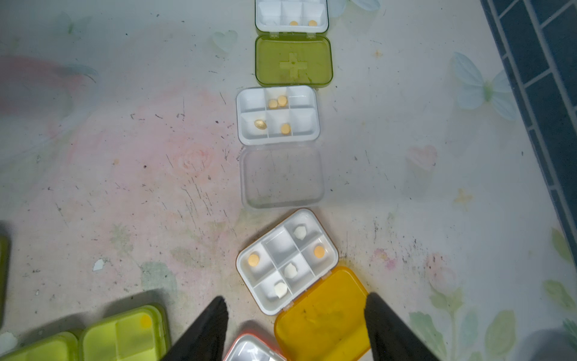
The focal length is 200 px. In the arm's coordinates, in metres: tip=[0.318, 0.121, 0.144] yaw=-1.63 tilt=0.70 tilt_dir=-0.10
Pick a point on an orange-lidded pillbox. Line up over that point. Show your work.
Orange-lidded pillbox: pixel (287, 263)
Spot straight below the gripper: (286, 266)
Gap right in the image ≈ 0.001 m
Gap up in the image ≈ 0.003 m
Image right, in the arm's axes = (cos(yaw), sin(yaw)) = (cos(-1.63), sin(-1.63)) = (-0.059, -0.998)
Image up, in the arm's axes = (-sin(yaw), cos(yaw)) = (0.998, -0.059)
Move = gap right × image right + gap up × image up = 0.001 × (-0.059, -0.998) + 0.003 × (0.998, -0.059) = (0.003, -0.001) m
New position = tip + move = (0.318, 0.121) + (0.003, -0.001) = (0.321, 0.120) m
Distance to move = √(0.003² + (-0.001)²) = 0.003 m
Lined up before moving (within 0.02 m)? 0.003 < 0.02, so yes
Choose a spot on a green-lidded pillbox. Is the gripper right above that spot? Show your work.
Green-lidded pillbox: pixel (293, 61)
Spot straight below the gripper: (286, 266)
Gap right in the image ≈ 0.007 m
Gap up in the image ≈ 0.243 m
Image right, in the arm's axes = (cos(yaw), sin(yaw)) = (cos(-1.63), sin(-1.63)) = (-0.059, -0.998)
Image up, in the arm's axes = (-sin(yaw), cos(yaw)) = (0.998, -0.059)
Move = gap right × image right + gap up × image up = 0.007 × (-0.059, -0.998) + 0.243 × (0.998, -0.059) = (0.242, -0.021) m
New position = tip + move = (0.318, 0.121) + (0.242, -0.021) = (0.560, 0.100) m
Distance to move = √(0.242² + (-0.021)²) = 0.243 m
Lined up (within 0.02 m)? 0.243 ≥ 0.02, so no
